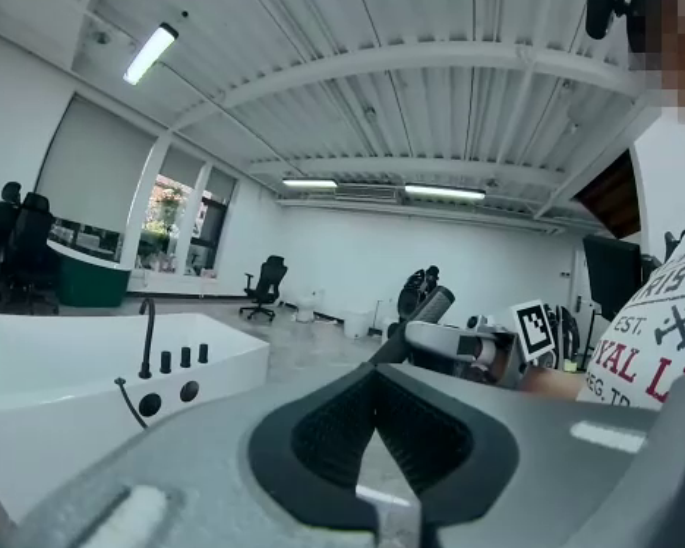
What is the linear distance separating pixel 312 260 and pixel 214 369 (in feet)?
13.400

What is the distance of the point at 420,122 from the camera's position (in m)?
1.978

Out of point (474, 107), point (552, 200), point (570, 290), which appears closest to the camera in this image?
point (474, 107)

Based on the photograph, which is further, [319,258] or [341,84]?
[319,258]

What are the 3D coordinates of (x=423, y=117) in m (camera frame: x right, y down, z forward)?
(0.830, -1.650, 1.892)

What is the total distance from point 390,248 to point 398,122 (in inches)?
100.25

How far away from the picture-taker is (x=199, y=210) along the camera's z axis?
3.867m

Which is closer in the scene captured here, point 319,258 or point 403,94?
point 403,94

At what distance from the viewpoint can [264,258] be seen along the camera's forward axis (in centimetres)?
529.6

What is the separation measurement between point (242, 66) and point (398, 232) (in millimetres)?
3656

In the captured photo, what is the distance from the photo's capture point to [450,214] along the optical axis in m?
3.588

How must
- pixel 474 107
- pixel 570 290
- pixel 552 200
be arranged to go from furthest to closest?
pixel 570 290 → pixel 552 200 → pixel 474 107

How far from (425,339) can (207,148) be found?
4.569m

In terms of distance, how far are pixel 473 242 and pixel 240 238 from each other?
480.2 cm

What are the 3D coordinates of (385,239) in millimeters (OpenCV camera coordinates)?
(872, -699, 4348)

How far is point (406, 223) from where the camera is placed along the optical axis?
4.201 m

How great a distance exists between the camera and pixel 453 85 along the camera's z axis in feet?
4.487

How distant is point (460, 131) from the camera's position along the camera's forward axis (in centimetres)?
190.0

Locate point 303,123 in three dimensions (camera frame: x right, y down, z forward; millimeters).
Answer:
(-551, -1957, 2519)

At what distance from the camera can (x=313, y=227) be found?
5020 mm

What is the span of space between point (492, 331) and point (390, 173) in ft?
12.068

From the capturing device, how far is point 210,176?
12.531 feet
